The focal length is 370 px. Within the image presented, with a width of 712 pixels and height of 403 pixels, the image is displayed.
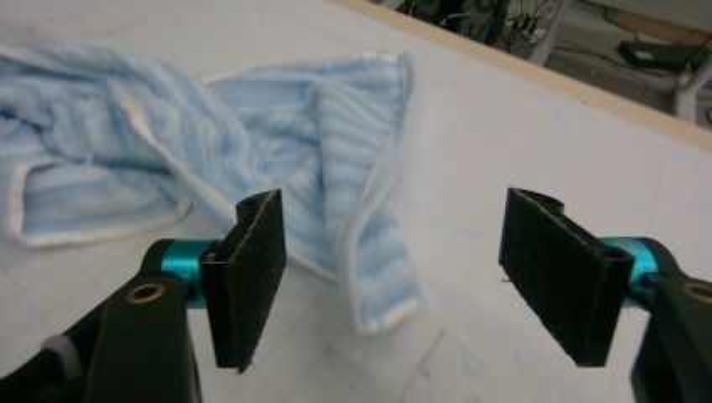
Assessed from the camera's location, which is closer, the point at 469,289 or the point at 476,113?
the point at 469,289

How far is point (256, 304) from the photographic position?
79 millimetres

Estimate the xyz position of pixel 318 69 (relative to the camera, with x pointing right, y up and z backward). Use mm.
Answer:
(-33, 117, -326)

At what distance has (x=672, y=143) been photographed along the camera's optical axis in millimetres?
291

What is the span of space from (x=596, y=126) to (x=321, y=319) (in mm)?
274

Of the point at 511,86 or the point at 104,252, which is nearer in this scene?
the point at 104,252

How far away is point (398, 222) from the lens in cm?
22.4

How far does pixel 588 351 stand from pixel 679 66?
226.0 centimetres

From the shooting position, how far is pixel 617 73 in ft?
5.426

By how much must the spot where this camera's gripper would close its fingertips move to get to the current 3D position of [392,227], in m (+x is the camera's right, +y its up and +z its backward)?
(0.013, -0.009, -0.107)

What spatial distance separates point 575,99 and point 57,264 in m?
0.397

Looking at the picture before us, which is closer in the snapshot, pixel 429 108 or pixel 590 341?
pixel 590 341

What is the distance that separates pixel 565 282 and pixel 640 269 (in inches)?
0.53

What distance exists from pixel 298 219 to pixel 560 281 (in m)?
0.162

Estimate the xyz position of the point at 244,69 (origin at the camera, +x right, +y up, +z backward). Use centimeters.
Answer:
(-10.0, 11.8, -32.6)

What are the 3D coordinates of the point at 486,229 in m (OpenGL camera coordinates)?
(0.080, -0.017, -0.224)

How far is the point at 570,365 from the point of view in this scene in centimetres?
17.4

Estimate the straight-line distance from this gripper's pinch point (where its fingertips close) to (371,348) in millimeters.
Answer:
88

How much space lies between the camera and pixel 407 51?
0.362 m

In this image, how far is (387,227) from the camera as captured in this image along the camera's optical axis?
0.218 metres

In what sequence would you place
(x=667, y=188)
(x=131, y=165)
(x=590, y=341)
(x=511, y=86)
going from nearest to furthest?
(x=590, y=341) < (x=131, y=165) < (x=667, y=188) < (x=511, y=86)

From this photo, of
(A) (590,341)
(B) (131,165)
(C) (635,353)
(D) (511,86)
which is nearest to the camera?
(A) (590,341)

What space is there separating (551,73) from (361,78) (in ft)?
0.693

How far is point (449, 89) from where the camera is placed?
1.061ft

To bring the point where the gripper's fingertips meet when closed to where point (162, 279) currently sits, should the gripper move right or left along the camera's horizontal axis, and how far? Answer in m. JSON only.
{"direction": "left", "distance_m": 0.045}

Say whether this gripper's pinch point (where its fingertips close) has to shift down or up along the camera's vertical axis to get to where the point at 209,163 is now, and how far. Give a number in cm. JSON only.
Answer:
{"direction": "up", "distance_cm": 3.0}

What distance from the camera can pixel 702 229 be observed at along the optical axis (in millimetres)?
234
